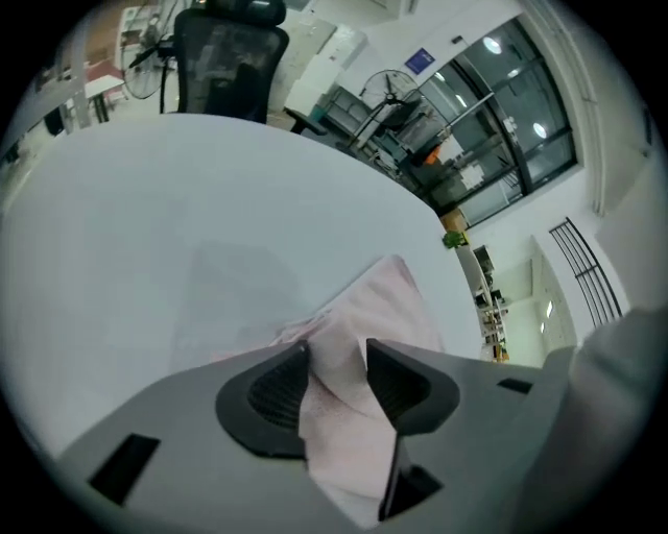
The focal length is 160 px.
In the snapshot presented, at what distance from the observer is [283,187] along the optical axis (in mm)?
183

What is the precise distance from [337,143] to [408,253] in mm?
2599

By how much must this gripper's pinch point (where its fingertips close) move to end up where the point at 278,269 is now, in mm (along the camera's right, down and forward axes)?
(-59, -51, 31)

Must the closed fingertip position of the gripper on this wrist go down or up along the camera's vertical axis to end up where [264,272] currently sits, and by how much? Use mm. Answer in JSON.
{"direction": "up", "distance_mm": 48}

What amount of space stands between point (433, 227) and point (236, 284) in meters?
0.597

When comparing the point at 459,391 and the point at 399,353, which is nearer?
the point at 459,391

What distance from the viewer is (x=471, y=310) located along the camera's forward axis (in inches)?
18.18

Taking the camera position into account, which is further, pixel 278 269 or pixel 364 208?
pixel 364 208

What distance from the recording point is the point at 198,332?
0.087 m

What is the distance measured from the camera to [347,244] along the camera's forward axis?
20.7 cm

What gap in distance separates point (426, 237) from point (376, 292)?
1.045ft

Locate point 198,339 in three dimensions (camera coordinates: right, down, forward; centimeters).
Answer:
(-9.5, 5.1, 8.5)

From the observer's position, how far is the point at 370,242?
23.7 cm

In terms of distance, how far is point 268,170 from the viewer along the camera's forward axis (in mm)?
180

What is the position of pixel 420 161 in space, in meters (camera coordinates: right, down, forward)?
(1.594, -1.959, 2.359)

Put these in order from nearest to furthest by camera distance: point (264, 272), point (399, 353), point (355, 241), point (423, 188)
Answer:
point (399, 353), point (264, 272), point (355, 241), point (423, 188)

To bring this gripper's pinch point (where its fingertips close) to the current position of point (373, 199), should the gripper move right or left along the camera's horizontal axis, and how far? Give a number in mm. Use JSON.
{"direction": "right", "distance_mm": 74}

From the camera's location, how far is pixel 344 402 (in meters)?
0.107

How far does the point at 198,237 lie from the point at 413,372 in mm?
174

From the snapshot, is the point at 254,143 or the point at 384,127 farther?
the point at 384,127

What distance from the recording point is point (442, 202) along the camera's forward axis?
3187mm

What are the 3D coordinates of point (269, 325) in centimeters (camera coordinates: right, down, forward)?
(-5.2, 4.8, 11.9)

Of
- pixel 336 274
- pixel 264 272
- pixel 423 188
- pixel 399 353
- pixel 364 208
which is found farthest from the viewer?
pixel 423 188

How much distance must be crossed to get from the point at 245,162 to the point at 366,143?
3.237 meters

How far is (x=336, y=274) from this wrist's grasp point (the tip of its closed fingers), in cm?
8.1

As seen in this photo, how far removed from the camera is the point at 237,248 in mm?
126

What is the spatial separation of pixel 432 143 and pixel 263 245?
11.747 ft
